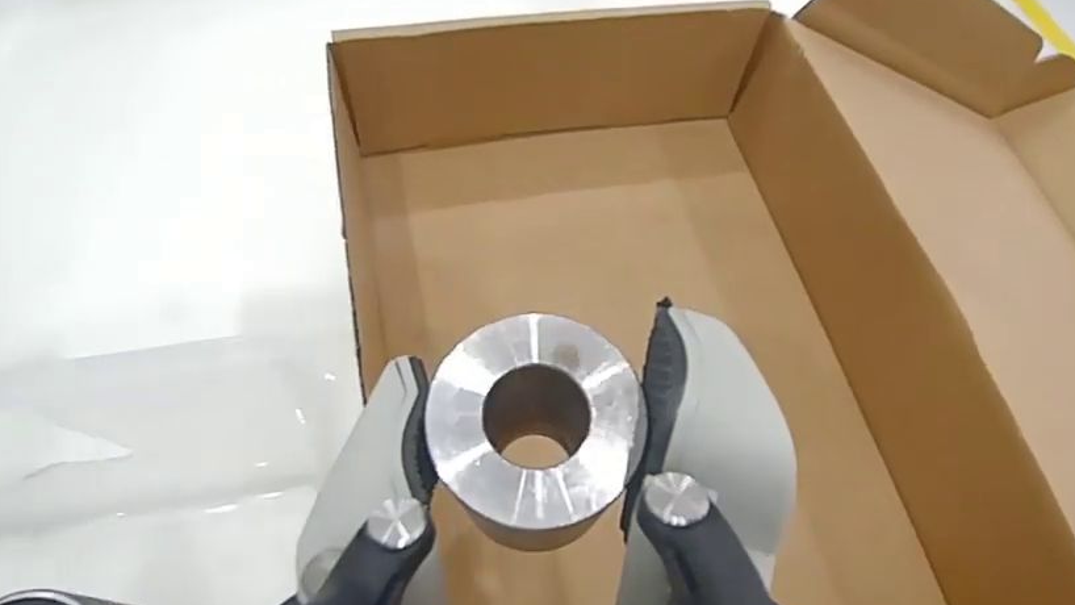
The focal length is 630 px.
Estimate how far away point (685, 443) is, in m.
0.100
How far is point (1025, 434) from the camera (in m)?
0.202
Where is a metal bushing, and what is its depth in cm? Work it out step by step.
Position in the image: (530, 359)
Opposite edges: (460, 344), (610, 503)
Apparent span = sqrt((610 - 460)^2 + (503 - 344)^2) = 219 px
Real span ≈ 3.9 cm
Distance = focal length * real span / apparent span = 630 * 3.9 / 219 = 11.2 cm
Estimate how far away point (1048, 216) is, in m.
0.347
